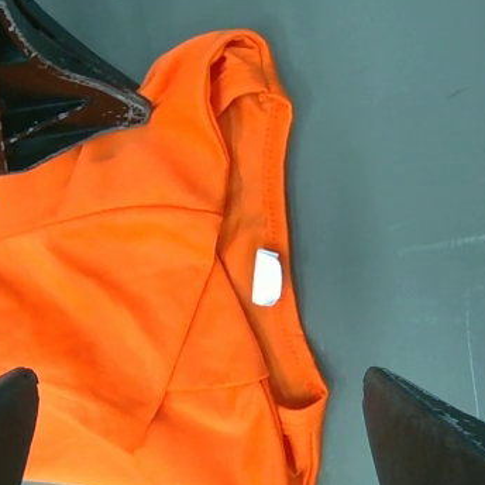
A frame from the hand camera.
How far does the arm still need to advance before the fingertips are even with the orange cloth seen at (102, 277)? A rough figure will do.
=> 12 cm.
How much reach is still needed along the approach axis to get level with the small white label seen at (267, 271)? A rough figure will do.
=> 11 cm.
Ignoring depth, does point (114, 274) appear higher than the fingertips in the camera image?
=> Yes.
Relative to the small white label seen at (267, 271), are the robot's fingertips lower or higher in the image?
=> Lower.
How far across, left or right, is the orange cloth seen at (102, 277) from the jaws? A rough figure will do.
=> 5 cm left.
